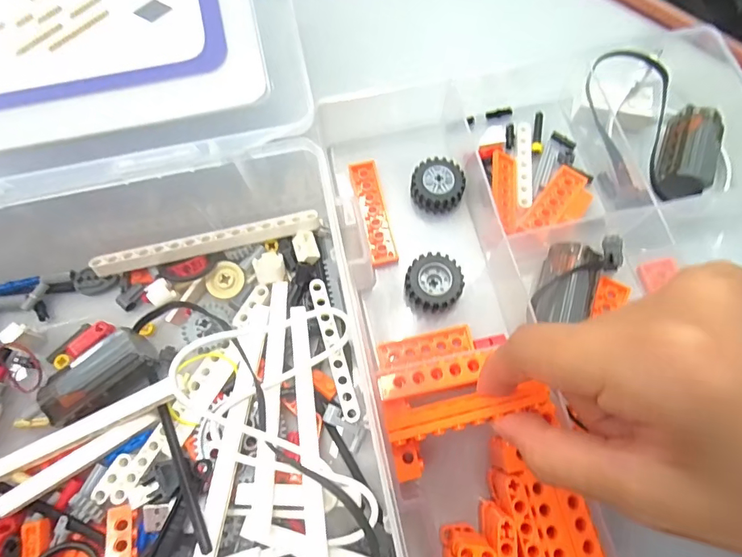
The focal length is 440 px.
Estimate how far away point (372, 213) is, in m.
0.247
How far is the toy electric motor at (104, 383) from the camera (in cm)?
20.7
